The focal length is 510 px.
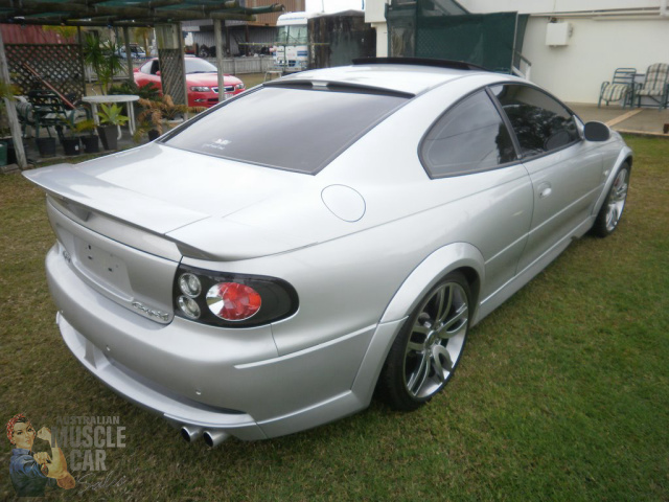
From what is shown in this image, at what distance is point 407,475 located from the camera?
2037mm

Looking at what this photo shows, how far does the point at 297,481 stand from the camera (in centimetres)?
201

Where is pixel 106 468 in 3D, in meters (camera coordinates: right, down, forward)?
(-0.93, 0.89, 2.08)

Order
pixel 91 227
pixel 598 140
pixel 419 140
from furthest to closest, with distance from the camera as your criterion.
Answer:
pixel 598 140 > pixel 419 140 > pixel 91 227

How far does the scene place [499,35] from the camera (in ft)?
40.4

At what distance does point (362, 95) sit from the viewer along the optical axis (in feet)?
8.37

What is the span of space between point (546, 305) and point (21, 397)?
3.05m

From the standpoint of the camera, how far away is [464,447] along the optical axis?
218 centimetres

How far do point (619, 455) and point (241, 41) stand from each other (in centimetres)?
4320

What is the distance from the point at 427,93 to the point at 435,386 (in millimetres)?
1420

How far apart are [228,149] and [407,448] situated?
1566 mm

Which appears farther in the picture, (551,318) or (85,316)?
(551,318)

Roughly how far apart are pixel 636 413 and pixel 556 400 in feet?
1.13

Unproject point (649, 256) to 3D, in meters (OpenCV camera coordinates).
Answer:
(2.53, 0.05, 4.07)

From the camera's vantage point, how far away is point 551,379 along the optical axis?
2604 mm

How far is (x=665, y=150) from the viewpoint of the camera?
767 centimetres

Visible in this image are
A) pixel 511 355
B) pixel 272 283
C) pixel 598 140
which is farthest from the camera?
pixel 598 140

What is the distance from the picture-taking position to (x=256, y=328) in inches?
65.8

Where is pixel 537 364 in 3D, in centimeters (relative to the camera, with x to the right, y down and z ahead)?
(109, 61, 272)

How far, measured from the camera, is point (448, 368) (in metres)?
2.53

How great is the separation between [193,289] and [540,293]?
8.64 feet

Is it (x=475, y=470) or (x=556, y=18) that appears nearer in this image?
(x=475, y=470)

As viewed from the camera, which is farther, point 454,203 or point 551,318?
point 551,318
